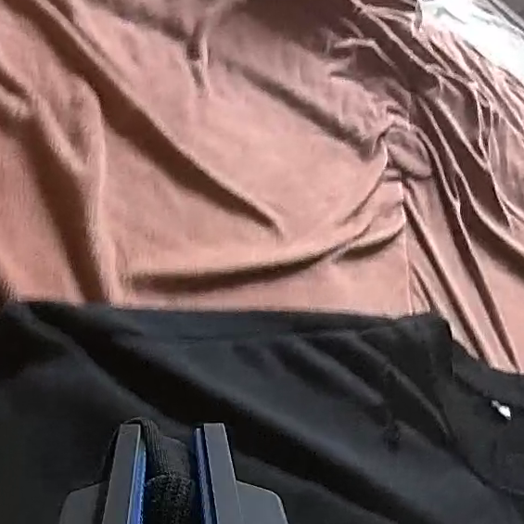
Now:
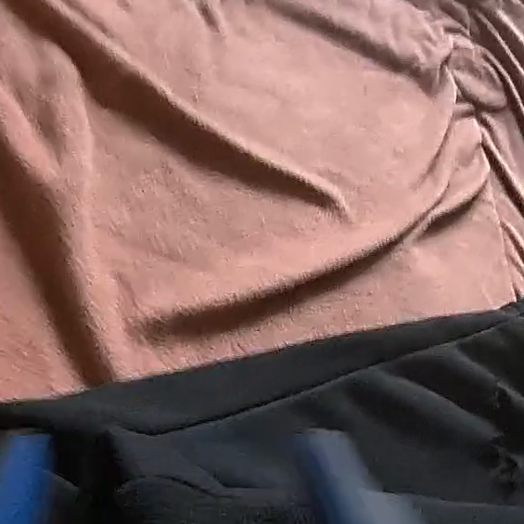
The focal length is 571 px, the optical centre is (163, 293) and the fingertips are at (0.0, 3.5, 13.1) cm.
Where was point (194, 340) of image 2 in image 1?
[165, 294]
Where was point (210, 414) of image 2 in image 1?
[178, 334]
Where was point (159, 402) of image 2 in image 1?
[143, 321]
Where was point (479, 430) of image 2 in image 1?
[369, 396]
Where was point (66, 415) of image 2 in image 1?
[82, 316]
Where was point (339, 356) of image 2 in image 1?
[267, 321]
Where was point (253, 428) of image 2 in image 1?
[203, 353]
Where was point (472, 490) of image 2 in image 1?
[363, 436]
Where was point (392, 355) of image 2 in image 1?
[306, 330]
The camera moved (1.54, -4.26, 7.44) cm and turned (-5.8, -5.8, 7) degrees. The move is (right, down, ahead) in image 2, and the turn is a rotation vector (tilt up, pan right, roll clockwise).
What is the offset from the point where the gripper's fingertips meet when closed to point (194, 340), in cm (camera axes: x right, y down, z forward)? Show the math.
Same point in image 1: (165, 294)
Lens distortion: small
Without the rotation = (165, 294) rotated by (5.8, 5.8, -7) degrees = (220, 232)
Disparity in y = 232 - 340 = -108 px
Pixels from centre = 232 - 293 = -61 px
Depth = (focal length × move down - pixels from centre × move ahead) / disparity = (571 × (-4.26) - (-61) × 7.44) / (-108) = (-2432.46 - (-453.84)) / (-108) = -1978.62 / (-108) = 18.3 cm
Right of the camera = (x - centre x) × depth / focal length = (194 - 163) × 18.3 / 571 = 1.0 cm
Down from the camera = (y - centre y) × depth / focal length = (340 - 293) × 18.3 / 571 = 1.5 cm
From the fingertips = (right, down, depth) - fingertips = (1.0, 1.5, 18.3) - (0.0, 3.5, 13.1) = (1.0, -2.0, 5.2) cm
Between the fingers? no
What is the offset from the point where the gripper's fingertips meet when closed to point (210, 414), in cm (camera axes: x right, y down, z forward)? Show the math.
Same point in image 1: (178, 334)
Lens distortion: small
Without the rotation = (178, 334) rotated by (5.8, 5.8, -7) degrees = (237, 271)
Disparity in y = 271 - 414 = -143 px
Pixels from centre = 271 - 293 = -22 px
Depth = (focal length × move down - pixels from centre × move ahead) / disparity = (571 × (-4.26) - (-22) × 7.44) / (-143) = (-2432.46 - (-163.68)) / (-143) = -2268.78 / (-143) = 15.9 cm
Right of the camera = (x - centre x) × depth / focal length = (210 - 163) × 15.9 / 571 = 1.3 cm
Down from the camera = (y - centre y) × depth / focal length = (414 - 293) × 15.9 / 571 = 3.4 cm
From the fingertips = (right, down, depth) - fingertips = (1.3, 3.4, 15.9) - (0.0, 3.5, 13.1) = (1.3, -0.1, 2.8) cm
Between the fingers? no
